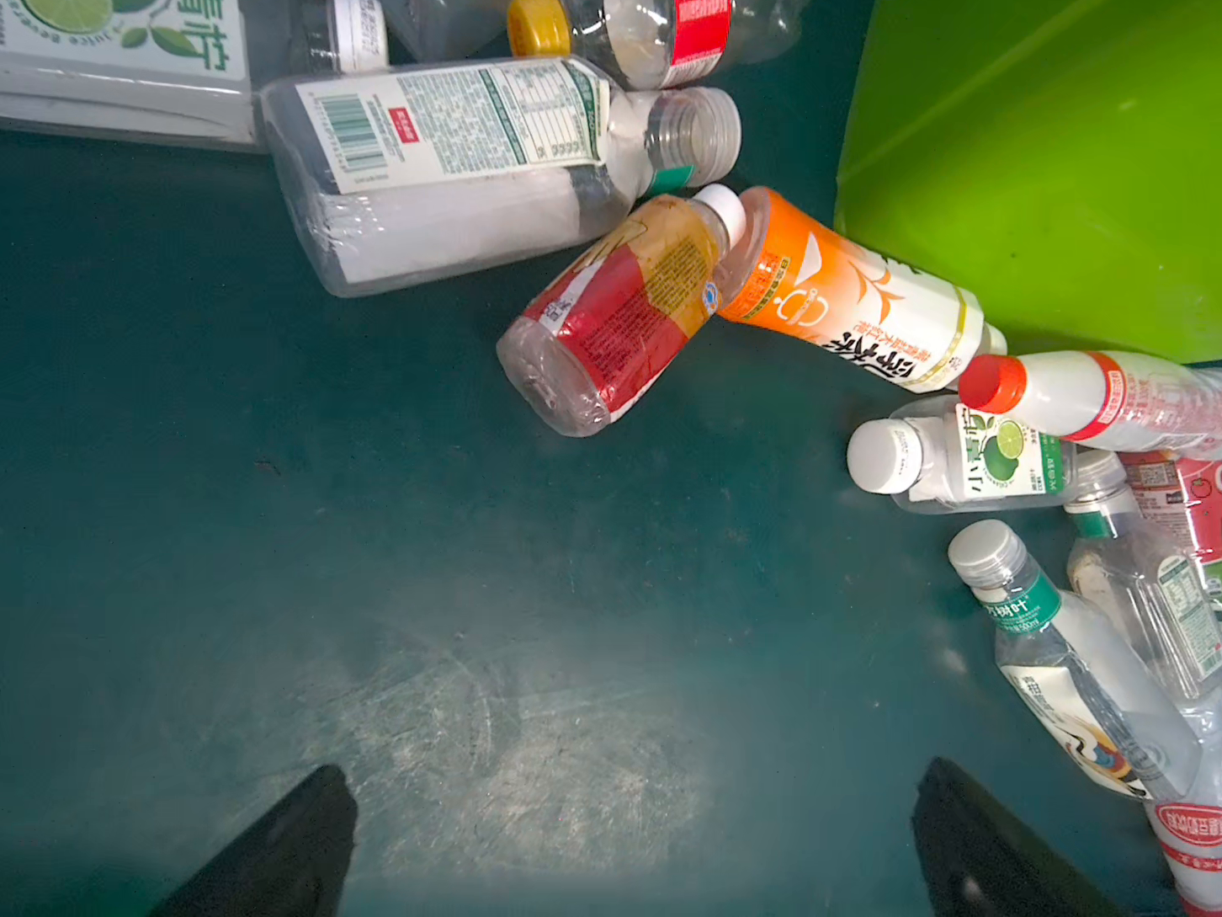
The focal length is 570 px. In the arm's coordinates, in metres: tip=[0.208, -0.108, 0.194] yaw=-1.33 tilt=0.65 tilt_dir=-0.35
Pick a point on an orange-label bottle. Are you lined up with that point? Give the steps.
Orange-label bottle: at (893, 318)
Where the gripper would land, going straight down: (473, 598)
Offset right in the picture ~ 0.199 m
Offset up in the picture ~ 0.126 m
Picture right, in the arm's axes = (cos(yaw), sin(yaw)) = (cos(-1.33), sin(-1.33)) = (0.238, -0.971)
Picture up, in the arm's axes = (-sin(yaw), cos(yaw)) = (0.971, 0.238)
Move = offset right * picture right + offset up * picture up = 0.199 * (0.238, -0.971) + 0.126 * (0.971, 0.238) = (0.170, -0.163) m
Target = tip + move = (0.208, -0.108) + (0.170, -0.163) = (0.378, -0.271) m
Distance to move = sqrt(0.170**2 + (-0.163)**2) = 0.236 m
Lined up (within 0.02 m)? 0.236 >= 0.02, so no
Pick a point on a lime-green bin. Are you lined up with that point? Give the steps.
Lime-green bin: at (1151, 125)
Where the gripper would land, going straight down: (473, 598)
Offset right in the picture ~ 0.229 m
Offset up in the picture ~ 0.175 m
Picture right, in the arm's axes = (cos(yaw), sin(yaw)) = (cos(-1.33), sin(-1.33)) = (0.238, -0.971)
Picture up, in the arm's axes = (-sin(yaw), cos(yaw)) = (0.971, 0.238)
Move = offset right * picture right + offset up * picture up = 0.229 * (0.238, -0.971) + 0.175 * (0.971, 0.238) = (0.224, -0.181) m
Target = tip + move = (0.208, -0.108) + (0.224, -0.181) = (0.432, -0.289) m
Distance to move = sqrt(0.224**2 + (-0.181)**2) = 0.288 m
Lined up (within 0.02 m)? 0.288 >= 0.02, so no
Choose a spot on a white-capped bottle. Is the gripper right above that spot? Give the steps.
White-capped bottle: at (1067, 662)
Where the gripper would land, going straight down: (473, 598)
Offset right in the picture ~ 0.348 m
Offset up in the picture ~ -0.054 m
Picture right, in the arm's axes = (cos(yaw), sin(yaw)) = (cos(-1.33), sin(-1.33)) = (0.238, -0.971)
Picture up, in the arm's axes = (-sin(yaw), cos(yaw)) = (0.971, 0.238)
Move = offset right * picture right + offset up * picture up = 0.348 * (0.238, -0.971) + (-0.054) * (0.971, 0.238) = (0.030, -0.351) m
Target = tip + move = (0.208, -0.108) + (0.030, -0.351) = (0.238, -0.459) m
Distance to move = sqrt(0.030**2 + (-0.351)**2) = 0.352 m
Lined up (within 0.02 m)? 0.352 >= 0.02, so no
